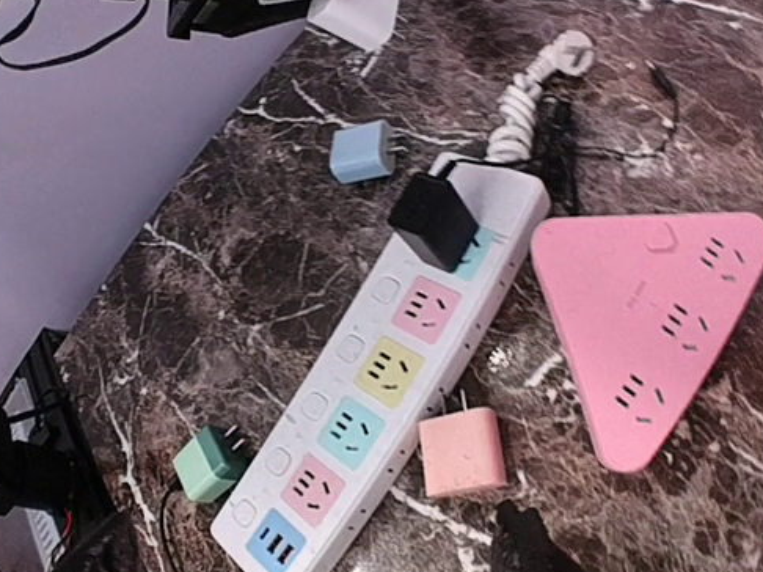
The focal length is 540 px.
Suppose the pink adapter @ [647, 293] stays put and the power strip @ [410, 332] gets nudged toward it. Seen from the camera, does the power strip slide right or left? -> right
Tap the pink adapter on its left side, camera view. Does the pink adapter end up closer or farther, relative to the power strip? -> farther
